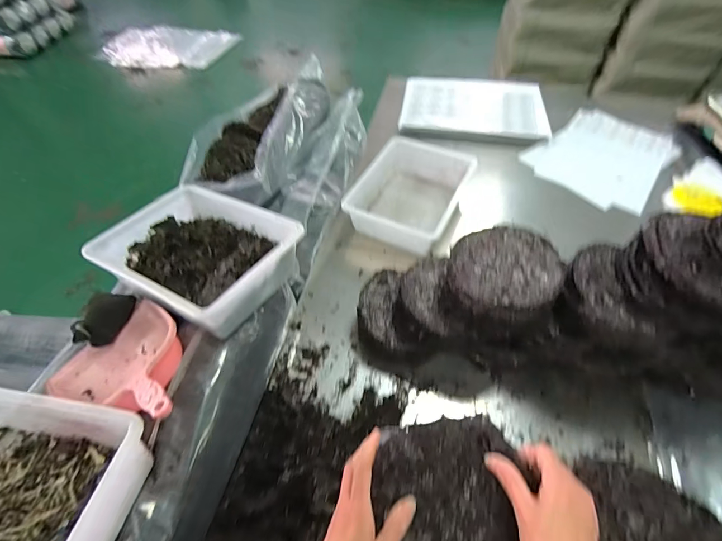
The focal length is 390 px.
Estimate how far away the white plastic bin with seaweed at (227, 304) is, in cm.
80.8
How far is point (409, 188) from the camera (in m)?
1.10
